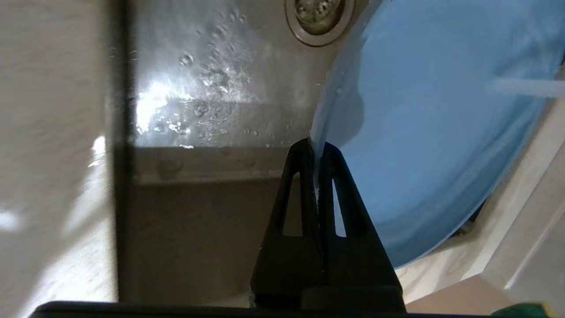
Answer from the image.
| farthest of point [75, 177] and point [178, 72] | point [178, 72] |
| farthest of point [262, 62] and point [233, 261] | point [262, 62] |
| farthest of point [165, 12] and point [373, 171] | point [165, 12] |
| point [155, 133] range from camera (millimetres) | 371 |
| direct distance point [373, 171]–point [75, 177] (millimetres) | 171 |
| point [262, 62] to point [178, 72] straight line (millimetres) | 117 |
